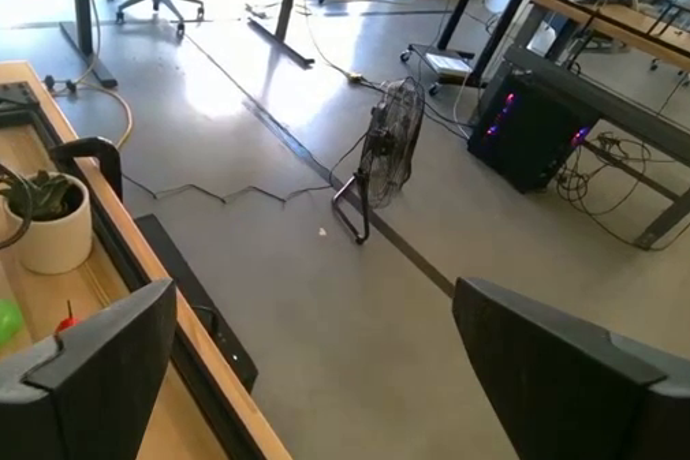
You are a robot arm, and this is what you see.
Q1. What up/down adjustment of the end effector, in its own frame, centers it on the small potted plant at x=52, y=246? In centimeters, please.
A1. Down 12 centimeters.

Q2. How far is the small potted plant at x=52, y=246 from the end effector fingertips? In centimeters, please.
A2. Approximately 39 centimeters.

